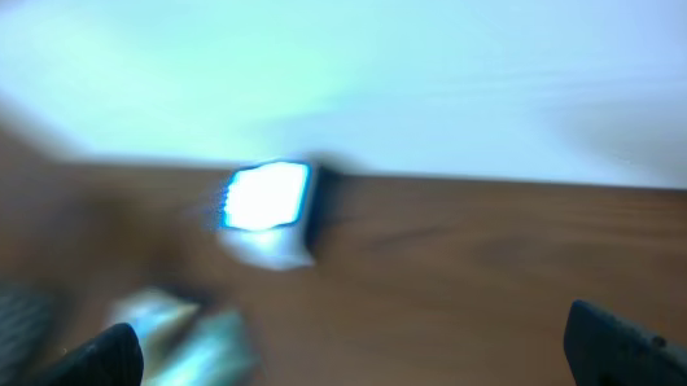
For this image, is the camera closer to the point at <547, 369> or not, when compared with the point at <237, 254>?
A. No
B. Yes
B

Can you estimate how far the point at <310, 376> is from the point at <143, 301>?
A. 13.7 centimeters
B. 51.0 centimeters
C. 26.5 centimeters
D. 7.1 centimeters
C

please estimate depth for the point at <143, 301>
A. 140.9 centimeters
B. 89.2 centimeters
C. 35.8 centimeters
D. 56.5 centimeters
D

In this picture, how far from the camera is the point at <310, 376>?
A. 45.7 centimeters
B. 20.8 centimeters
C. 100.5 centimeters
A

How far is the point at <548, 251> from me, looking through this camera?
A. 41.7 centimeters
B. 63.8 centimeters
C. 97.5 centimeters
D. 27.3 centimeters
A

